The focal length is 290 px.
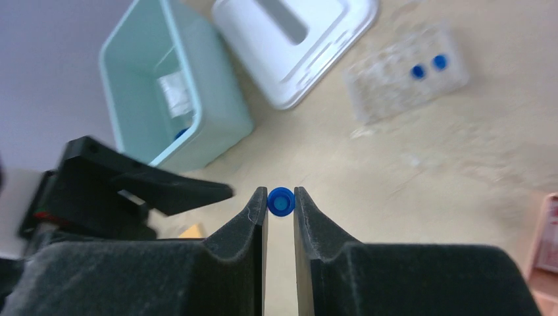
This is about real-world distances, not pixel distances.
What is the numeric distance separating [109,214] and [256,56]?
371 mm

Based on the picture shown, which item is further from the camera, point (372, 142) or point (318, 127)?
point (318, 127)

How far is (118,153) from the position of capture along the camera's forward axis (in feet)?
0.71

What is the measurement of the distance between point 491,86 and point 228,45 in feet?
1.44

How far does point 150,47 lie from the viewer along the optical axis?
0.56 metres

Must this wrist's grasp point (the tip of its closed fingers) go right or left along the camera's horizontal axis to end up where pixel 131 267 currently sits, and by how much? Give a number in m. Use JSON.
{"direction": "left", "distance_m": 0.016}

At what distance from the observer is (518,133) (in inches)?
12.10

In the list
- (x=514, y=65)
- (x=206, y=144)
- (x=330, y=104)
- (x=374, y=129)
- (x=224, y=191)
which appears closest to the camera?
(x=224, y=191)

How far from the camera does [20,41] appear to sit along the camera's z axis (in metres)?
0.54

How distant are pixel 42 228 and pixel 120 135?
1.191ft

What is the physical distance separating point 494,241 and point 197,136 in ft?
1.29

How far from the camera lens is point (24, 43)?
542mm

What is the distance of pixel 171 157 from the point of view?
420 mm

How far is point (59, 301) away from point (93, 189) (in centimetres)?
20.9

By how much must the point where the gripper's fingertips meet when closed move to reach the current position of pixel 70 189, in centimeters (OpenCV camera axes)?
(-14.2, 0.3, 4.0)

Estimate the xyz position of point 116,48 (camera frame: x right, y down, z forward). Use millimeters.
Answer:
(-319, -218, 539)

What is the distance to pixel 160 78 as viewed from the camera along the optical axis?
604mm

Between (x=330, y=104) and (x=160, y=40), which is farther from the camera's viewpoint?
(x=160, y=40)

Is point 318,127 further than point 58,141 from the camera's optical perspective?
No

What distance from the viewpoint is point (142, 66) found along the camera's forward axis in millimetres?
594

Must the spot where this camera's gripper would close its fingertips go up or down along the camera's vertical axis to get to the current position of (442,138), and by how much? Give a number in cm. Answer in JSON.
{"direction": "up", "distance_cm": 4.5}

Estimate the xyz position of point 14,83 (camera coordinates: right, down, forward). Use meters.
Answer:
(-0.521, -0.153, 0.546)

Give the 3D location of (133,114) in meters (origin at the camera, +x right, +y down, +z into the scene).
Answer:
(-0.285, -0.092, 0.539)

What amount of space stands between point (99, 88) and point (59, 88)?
0.251ft

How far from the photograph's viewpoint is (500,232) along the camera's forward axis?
1.028ft

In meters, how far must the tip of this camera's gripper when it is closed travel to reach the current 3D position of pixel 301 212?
0.04

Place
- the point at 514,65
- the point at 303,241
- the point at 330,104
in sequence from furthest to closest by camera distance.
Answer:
the point at 330,104, the point at 514,65, the point at 303,241
